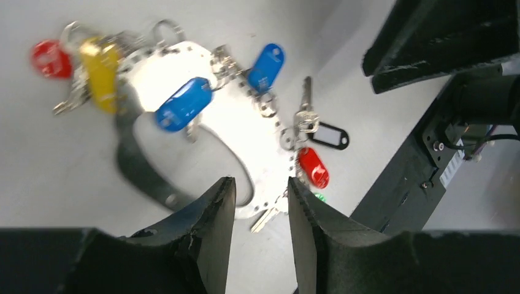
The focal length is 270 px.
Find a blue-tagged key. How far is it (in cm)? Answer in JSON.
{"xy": [190, 99], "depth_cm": 19.7}
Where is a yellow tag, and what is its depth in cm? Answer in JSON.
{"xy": [100, 56], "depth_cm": 16.9}
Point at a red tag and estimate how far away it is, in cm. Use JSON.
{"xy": [49, 58], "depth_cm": 16.8}
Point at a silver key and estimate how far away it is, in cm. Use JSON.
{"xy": [306, 117], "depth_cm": 26.1}
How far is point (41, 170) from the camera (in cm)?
17.5
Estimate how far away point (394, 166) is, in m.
0.329
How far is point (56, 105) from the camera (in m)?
0.174
